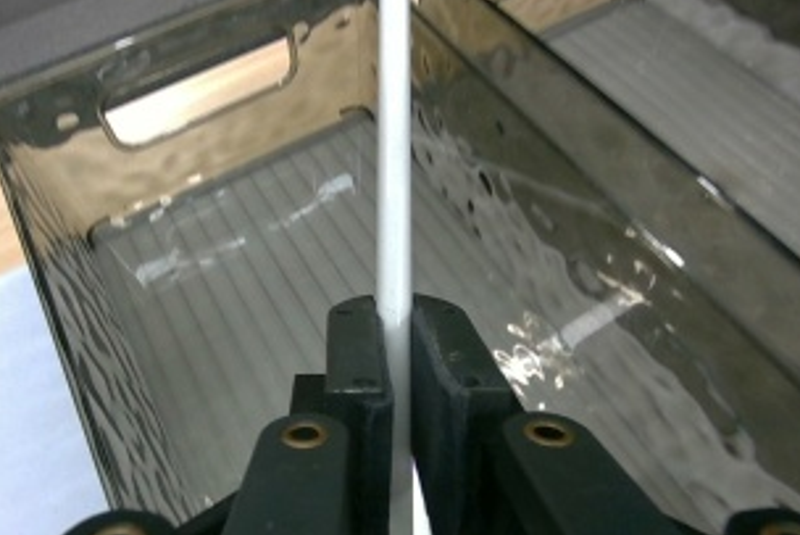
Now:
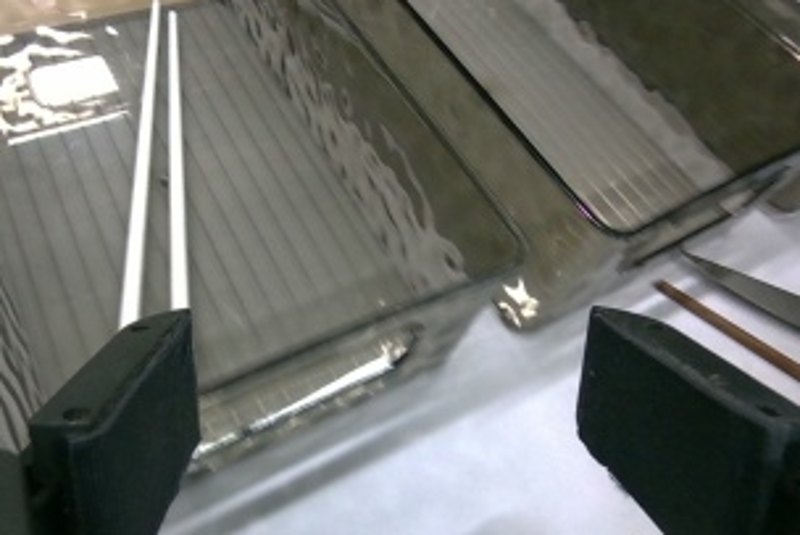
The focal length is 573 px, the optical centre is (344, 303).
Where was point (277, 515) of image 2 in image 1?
out of view
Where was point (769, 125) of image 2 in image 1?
out of view
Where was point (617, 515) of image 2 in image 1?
out of view
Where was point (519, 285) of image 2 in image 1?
out of view
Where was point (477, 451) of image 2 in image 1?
out of view
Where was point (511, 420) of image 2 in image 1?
out of view
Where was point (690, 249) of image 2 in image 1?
out of view
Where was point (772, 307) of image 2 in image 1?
out of view
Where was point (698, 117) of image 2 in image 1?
out of view
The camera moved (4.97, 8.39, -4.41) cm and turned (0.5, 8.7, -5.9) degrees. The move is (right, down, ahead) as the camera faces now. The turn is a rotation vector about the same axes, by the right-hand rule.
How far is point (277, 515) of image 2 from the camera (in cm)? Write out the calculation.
Same point in image 1: out of view, so can't triangulate
Estimated depth ≈ 19.8 cm
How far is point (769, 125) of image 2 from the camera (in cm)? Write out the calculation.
Same point in image 1: out of view, so can't triangulate
Estimated depth ≈ 26.2 cm
